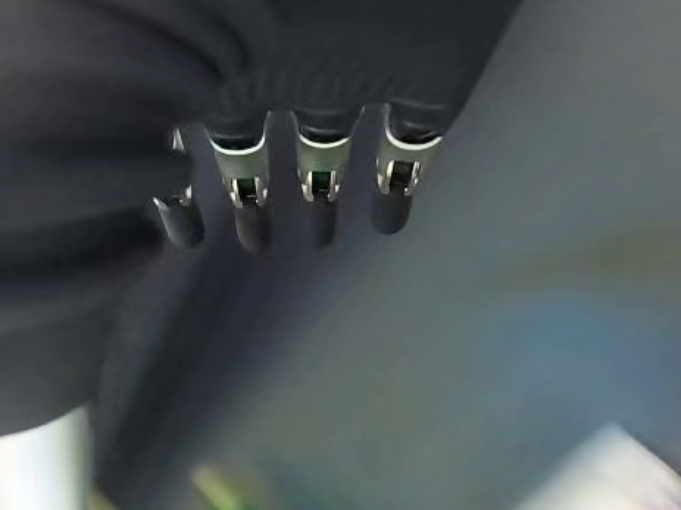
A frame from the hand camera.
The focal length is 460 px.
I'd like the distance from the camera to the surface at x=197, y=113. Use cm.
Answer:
6.3 cm
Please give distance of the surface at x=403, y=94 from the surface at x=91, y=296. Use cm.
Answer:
6.3 cm
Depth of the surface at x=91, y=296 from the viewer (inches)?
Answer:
2.3 in
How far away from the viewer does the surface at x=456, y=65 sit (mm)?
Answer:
81 mm
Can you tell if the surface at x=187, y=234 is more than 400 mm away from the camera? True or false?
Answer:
False
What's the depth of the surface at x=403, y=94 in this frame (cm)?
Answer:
8.9 cm
